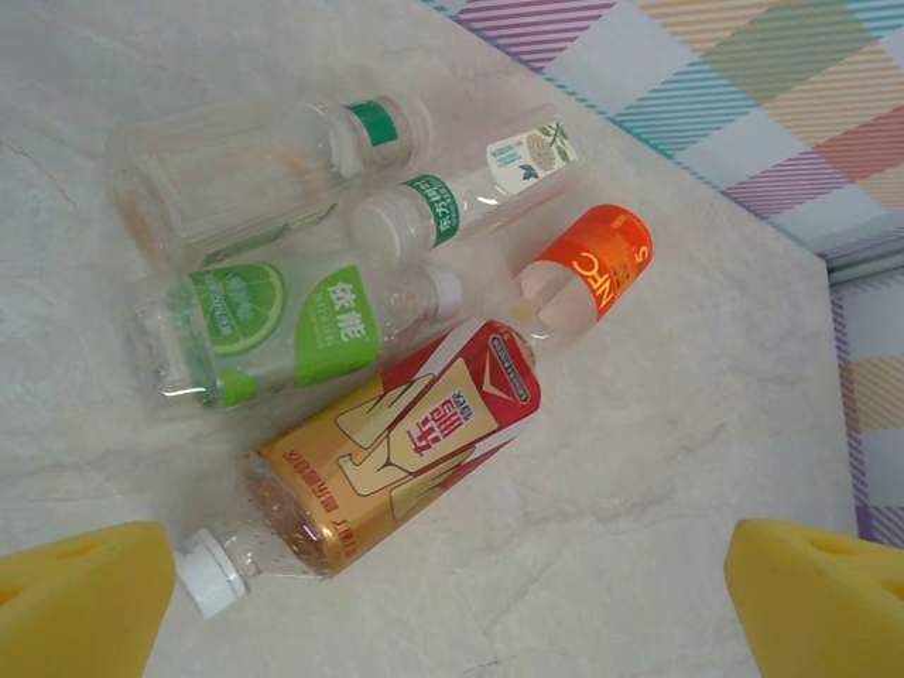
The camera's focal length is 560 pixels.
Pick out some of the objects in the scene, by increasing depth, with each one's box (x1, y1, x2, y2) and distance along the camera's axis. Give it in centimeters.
clear plastic bottle: [175, 205, 653, 617]; 21.4 cm
clear plastic bottle: [129, 253, 462, 415]; 21.5 cm
clear plastic bottle: [106, 95, 432, 271]; 22.9 cm
clear plastic bottle: [347, 105, 585, 260]; 31.3 cm
orange label bottle: [537, 205, 654, 319]; 35.3 cm

